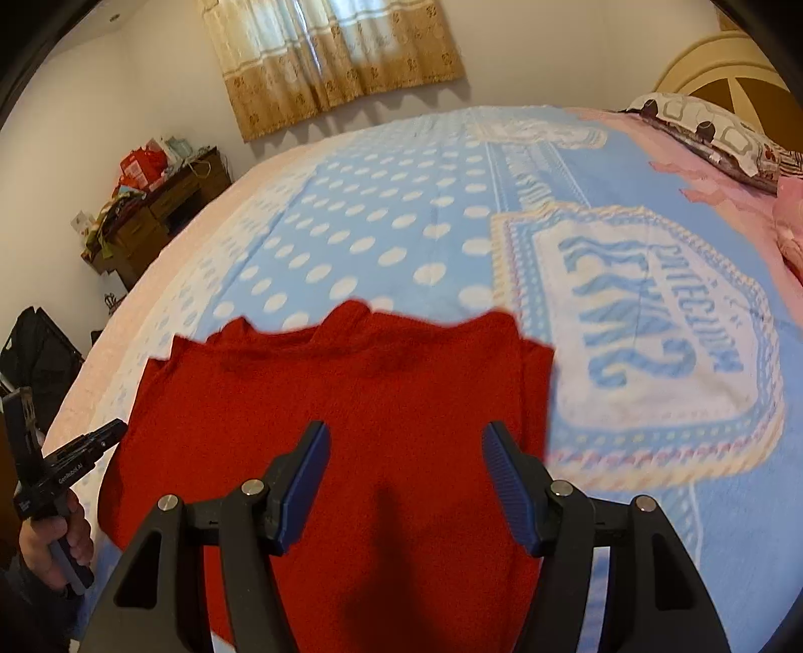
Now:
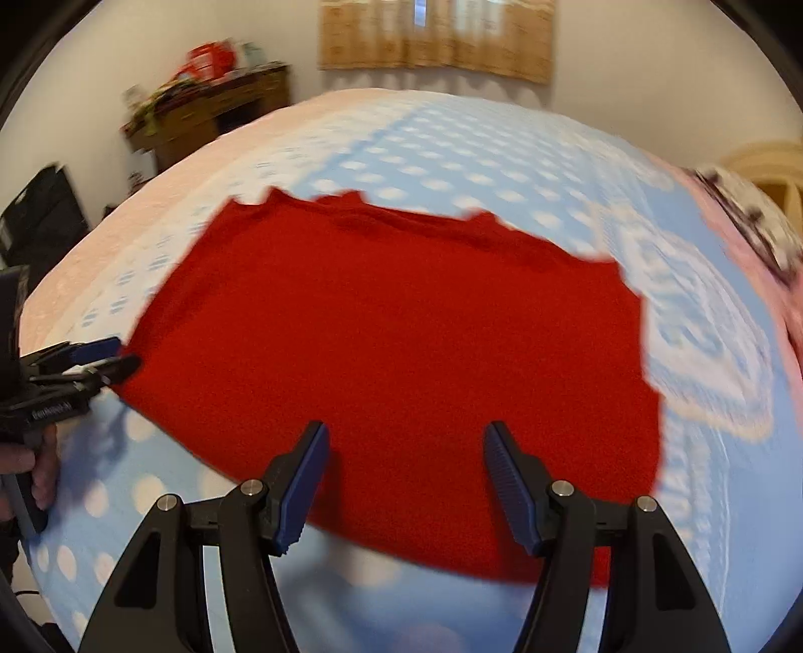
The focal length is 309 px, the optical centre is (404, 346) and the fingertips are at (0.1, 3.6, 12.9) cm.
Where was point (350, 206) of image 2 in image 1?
[231, 342]
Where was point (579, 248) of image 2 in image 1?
[468, 301]
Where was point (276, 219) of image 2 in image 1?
[181, 371]
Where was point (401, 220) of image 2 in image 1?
[267, 348]
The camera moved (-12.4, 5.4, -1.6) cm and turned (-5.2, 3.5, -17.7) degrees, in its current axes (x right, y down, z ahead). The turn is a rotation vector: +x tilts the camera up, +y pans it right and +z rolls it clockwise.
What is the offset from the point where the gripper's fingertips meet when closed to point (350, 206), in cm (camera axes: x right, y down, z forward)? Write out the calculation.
Match in image 1: (231, 342)
Lens distortion: too large to triangulate
Depth ≈ 27.8 cm
Right of the camera ≈ -5.3 cm
Down from the camera ≈ -13.8 cm
From the fingertips = (right, down, depth) − fingertips = (-5.3, -13.8, 27.8) − (0.1, 3.6, 12.9) = (-5.4, -17.4, 14.9) cm
Between the fingers? no
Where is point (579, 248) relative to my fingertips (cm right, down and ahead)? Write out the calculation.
Match in image 1: (468, 301)
Lens distortion: too large to triangulate
Depth ≈ 26.2 cm
Right of the camera ≈ 17.5 cm
Down from the camera ≈ -9.8 cm
From the fingertips = (right, down, depth) − fingertips = (17.5, -9.8, 26.2) − (0.1, 3.6, 12.9) = (17.4, -13.4, 13.3) cm
Between the fingers? no
